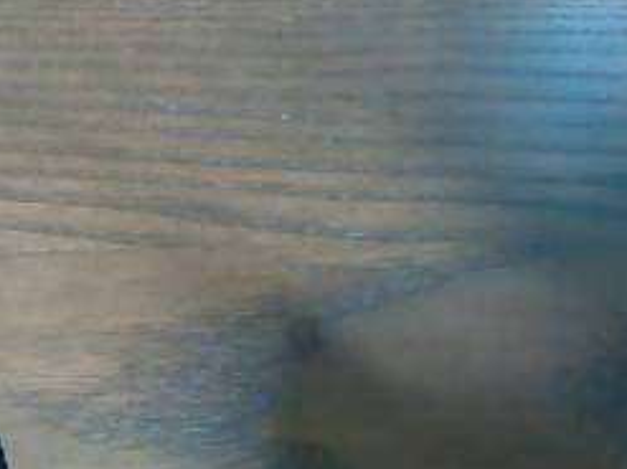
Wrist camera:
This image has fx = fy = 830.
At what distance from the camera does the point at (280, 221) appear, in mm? 201 mm
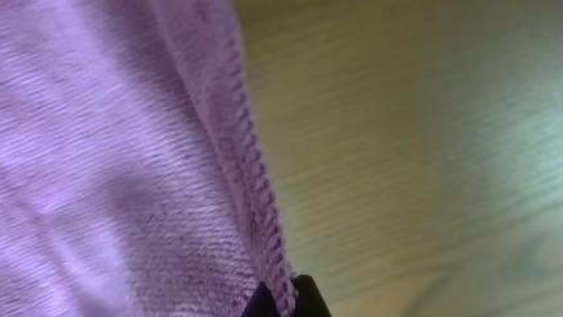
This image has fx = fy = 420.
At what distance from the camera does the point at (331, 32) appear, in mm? 193 mm
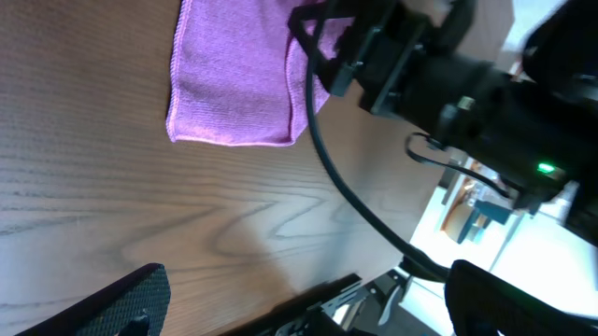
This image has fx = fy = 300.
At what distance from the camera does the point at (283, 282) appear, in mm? 482 mm
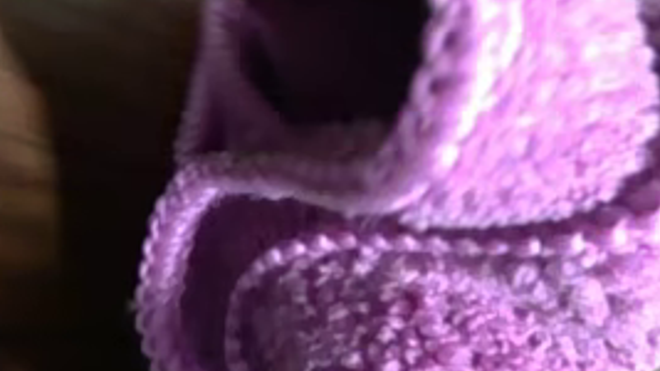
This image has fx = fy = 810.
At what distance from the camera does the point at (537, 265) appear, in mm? 78 mm
